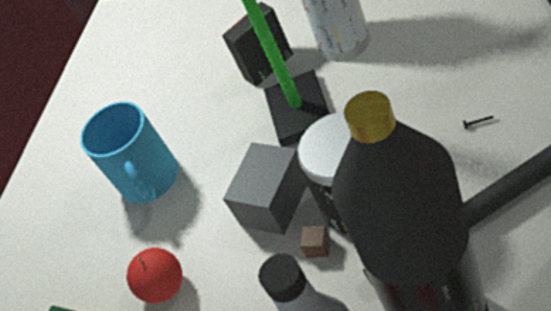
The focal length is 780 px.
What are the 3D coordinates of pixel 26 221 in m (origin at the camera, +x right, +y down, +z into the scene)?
(-0.312, 0.083, 0.980)

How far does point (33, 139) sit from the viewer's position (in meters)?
1.070

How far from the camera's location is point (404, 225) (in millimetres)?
520

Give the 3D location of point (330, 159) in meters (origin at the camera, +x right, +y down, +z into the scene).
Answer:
(0.053, 0.004, 0.747)

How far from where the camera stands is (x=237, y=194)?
0.823 m

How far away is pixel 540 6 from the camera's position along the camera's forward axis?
920 millimetres

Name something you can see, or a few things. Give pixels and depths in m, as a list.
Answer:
- bottle [411, 232]: 0.524 m

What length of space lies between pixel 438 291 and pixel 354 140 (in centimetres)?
16.1

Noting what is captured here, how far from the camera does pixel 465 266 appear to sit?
0.593 metres

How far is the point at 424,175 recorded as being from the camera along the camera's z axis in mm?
514

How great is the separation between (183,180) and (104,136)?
107mm

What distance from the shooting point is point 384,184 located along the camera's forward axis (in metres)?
0.509

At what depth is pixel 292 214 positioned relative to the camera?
0.848 meters
